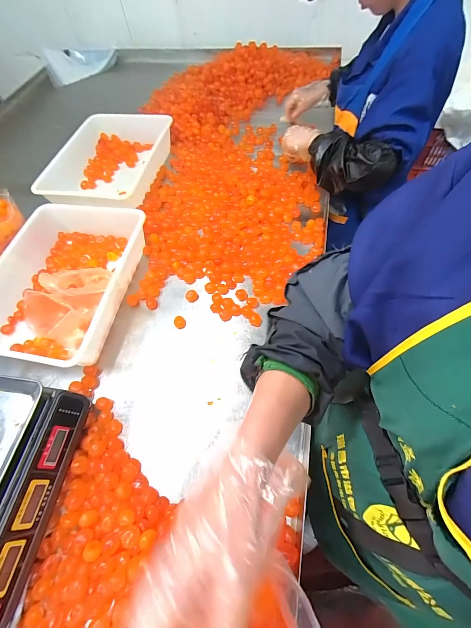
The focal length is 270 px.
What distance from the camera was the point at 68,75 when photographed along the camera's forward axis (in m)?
1.263

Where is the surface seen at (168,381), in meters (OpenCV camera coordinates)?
(-0.142, 0.143, 0.573)

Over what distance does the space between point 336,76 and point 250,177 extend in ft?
1.330

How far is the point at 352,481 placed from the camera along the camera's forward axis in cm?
34.9

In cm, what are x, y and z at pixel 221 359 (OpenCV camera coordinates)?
(-3.1, 9.9, 59.1)

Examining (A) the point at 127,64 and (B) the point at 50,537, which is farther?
(A) the point at 127,64

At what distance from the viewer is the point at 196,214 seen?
78.9cm

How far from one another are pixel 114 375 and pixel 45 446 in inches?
6.82

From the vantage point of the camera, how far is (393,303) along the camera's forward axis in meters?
0.229

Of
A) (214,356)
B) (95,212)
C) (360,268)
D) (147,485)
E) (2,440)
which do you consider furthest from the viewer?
(95,212)

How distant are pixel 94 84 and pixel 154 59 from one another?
30.6cm

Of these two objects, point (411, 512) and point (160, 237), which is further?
point (160, 237)

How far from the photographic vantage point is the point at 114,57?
1.271 metres

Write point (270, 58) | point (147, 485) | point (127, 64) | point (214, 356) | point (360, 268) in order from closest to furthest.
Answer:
point (360, 268) < point (147, 485) < point (214, 356) < point (270, 58) < point (127, 64)

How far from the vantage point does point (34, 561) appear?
17.05 inches

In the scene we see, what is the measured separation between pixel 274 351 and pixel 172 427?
0.342 m

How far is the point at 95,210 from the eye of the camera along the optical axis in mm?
706

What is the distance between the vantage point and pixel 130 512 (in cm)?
43.9

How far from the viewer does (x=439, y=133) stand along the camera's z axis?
122.1 centimetres

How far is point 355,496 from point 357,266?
28.8 centimetres

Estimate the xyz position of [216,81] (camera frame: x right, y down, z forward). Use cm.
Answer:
(-7.4, -90.4, 105.5)

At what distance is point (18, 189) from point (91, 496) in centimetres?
97.0

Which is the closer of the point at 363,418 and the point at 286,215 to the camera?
the point at 363,418
